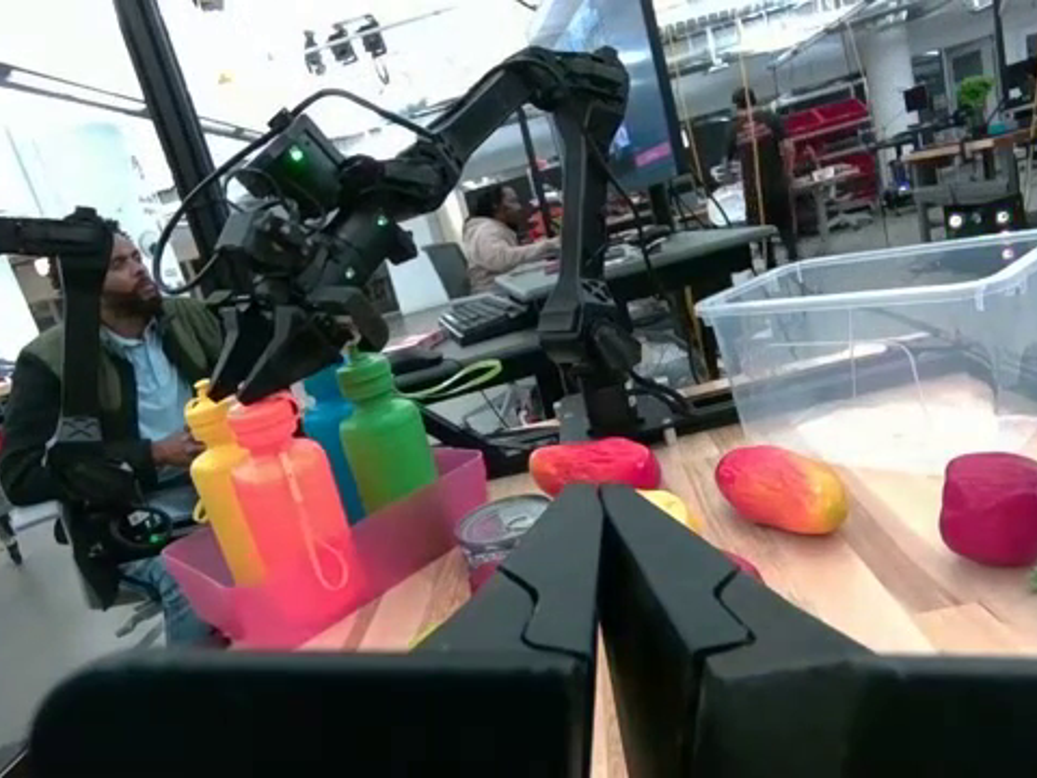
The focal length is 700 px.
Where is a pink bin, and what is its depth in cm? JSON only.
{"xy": [402, 537], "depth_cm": 59.6}
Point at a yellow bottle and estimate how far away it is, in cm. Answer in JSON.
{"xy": [223, 454], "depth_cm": 55.4}
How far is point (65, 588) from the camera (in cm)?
322.1
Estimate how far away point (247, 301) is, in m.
0.556
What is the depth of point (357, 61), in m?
4.919
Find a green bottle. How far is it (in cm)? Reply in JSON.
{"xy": [387, 450], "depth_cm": 59.6}
